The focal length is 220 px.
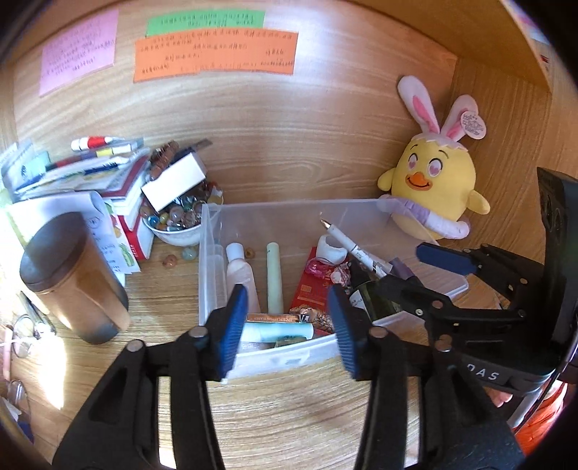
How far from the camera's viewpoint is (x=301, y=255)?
290 mm

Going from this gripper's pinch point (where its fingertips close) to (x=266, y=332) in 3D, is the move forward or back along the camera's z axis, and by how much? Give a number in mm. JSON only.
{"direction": "forward", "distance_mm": 41}

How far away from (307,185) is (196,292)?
0.24 m

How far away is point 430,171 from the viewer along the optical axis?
27.4 centimetres

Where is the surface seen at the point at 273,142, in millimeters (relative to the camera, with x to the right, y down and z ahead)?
(-23, -132, 302)

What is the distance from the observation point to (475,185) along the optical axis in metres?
0.29

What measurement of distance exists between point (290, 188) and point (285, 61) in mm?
201

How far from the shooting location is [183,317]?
0.20 m

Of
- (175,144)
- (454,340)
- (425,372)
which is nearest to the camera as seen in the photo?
(425,372)

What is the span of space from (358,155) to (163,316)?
0.37 m

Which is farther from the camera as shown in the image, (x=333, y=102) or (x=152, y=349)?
(x=333, y=102)

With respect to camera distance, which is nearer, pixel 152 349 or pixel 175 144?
pixel 152 349

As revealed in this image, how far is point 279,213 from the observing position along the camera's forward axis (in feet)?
0.83

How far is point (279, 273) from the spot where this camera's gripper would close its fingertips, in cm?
11.5

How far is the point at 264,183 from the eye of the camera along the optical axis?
0.34 m

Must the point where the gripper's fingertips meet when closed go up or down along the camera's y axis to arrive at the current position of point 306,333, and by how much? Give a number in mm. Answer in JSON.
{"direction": "down", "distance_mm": 49}

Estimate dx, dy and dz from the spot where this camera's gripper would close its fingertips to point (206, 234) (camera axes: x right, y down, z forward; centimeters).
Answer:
(-7.6, -3.4, 6.3)

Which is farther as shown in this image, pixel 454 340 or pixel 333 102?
pixel 333 102

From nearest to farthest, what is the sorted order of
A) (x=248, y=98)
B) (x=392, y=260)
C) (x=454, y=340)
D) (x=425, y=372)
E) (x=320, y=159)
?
1. (x=425, y=372)
2. (x=454, y=340)
3. (x=248, y=98)
4. (x=392, y=260)
5. (x=320, y=159)

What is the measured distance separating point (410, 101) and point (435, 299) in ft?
1.08

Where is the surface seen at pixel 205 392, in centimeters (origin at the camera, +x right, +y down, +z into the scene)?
(-2.5, 4.7, 5.0)

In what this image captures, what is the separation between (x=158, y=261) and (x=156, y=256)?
1.0cm

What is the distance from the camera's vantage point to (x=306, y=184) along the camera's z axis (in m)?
0.36

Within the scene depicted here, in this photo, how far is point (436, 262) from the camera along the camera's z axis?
15.8cm

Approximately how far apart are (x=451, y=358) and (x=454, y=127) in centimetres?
38.2

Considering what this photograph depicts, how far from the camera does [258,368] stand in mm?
155

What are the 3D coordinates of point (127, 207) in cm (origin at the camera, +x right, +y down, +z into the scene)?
(-17.2, -2.7, 18.9)
